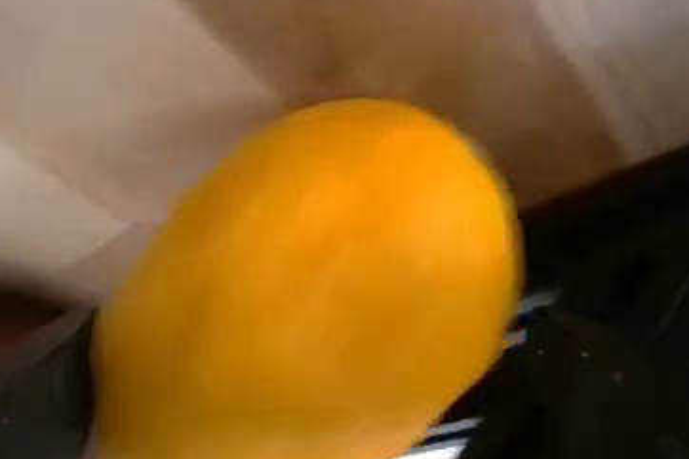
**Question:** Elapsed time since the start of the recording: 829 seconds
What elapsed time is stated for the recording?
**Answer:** The stated elapsed time is 829 seconds.

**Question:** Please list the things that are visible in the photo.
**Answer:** The photo shows a smooth, rounded yellow-orange object, a pale brown surface with lighter areas, and dark, glossy areas with some whitish marks.

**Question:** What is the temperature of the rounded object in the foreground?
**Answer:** The temperature of the object cannot be determined from the photo.

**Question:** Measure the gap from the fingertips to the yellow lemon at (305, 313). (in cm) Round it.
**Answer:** 2 centimetres

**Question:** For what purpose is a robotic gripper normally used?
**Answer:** Grasping and moving objects.

